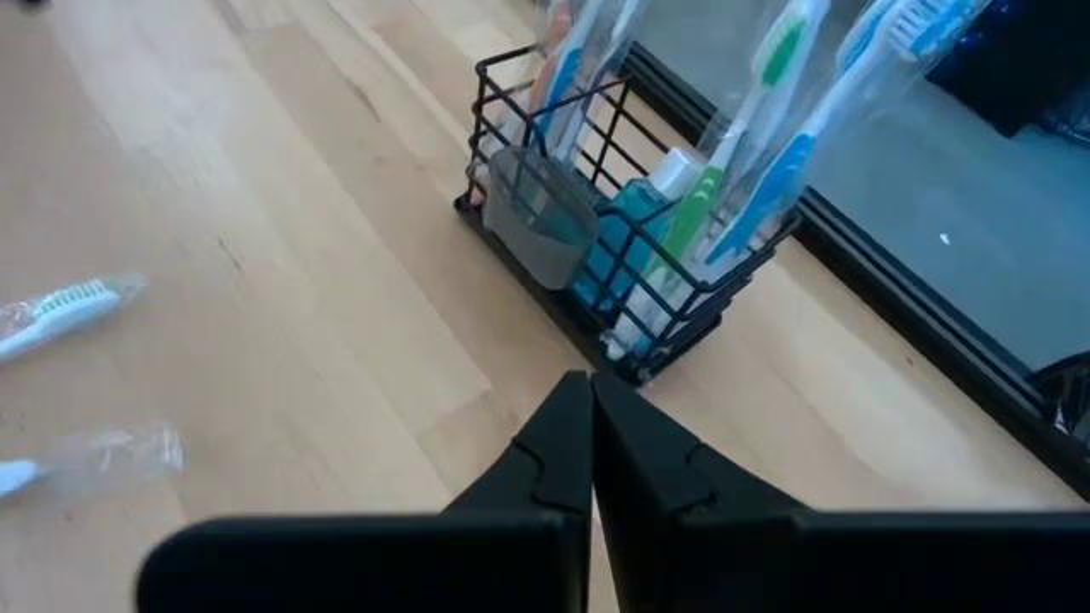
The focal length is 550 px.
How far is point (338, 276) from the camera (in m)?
0.298
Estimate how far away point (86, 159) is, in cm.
30.8
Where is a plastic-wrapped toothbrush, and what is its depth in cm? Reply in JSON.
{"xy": [62, 312], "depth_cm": 24.9}
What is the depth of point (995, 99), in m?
2.159
